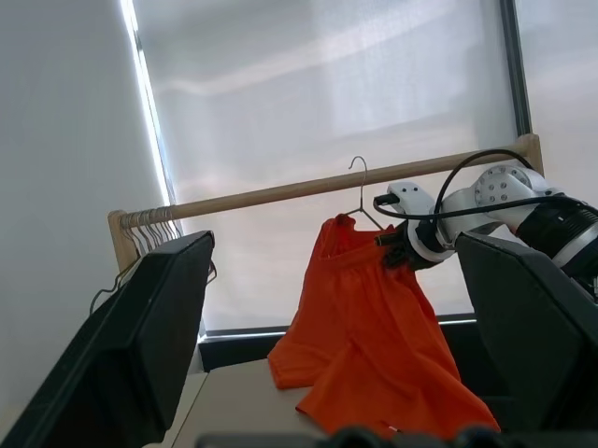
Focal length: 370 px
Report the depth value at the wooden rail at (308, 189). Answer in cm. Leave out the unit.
70
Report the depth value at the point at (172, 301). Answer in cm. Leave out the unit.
8
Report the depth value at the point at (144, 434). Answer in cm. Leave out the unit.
7
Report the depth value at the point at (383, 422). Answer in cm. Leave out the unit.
46
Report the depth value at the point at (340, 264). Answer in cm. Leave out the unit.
60
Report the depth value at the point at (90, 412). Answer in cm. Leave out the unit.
6
